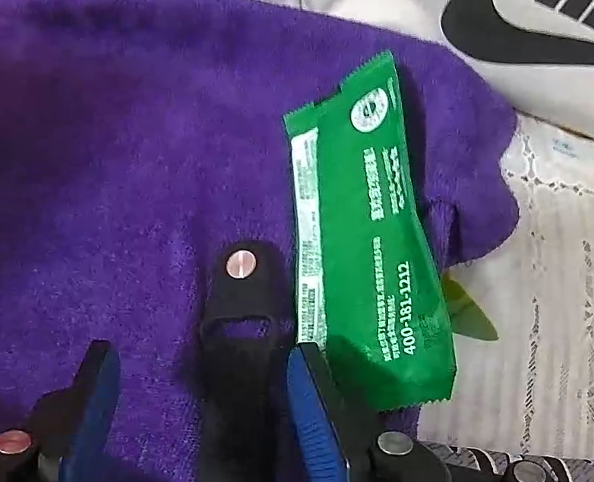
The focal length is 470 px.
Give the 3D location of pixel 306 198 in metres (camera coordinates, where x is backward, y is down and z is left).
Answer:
(-0.169, -0.015, -0.004)

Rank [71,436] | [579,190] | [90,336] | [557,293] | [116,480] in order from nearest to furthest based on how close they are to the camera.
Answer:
[71,436], [116,480], [90,336], [557,293], [579,190]

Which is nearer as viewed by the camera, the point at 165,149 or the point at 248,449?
the point at 248,449

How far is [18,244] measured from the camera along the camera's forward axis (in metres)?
0.160

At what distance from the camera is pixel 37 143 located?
0.183 meters

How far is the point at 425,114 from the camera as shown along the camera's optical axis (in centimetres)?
15.7

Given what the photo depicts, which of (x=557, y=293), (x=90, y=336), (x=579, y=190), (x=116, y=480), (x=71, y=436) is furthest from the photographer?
(x=579, y=190)

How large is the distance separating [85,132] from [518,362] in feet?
0.661

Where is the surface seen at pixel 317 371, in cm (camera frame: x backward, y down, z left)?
(-10.4, 3.0, -0.5)

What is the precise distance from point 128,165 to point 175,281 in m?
0.056

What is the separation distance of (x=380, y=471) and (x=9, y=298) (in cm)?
14.4

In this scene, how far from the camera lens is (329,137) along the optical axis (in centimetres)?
17.4

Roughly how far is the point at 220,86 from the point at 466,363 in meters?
0.153

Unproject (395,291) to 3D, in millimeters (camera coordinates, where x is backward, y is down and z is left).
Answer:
(-128, 14, -28)

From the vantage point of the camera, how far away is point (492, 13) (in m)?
0.161

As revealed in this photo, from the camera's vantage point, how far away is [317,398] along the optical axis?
96 mm

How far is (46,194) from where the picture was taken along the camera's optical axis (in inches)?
6.75

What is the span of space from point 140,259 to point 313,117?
8.8 centimetres

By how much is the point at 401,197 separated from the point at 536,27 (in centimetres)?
10.1

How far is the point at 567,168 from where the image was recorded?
19.6 cm

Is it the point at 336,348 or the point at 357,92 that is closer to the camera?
the point at 336,348

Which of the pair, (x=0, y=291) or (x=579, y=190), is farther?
(x=579, y=190)

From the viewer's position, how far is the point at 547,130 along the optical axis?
205 mm
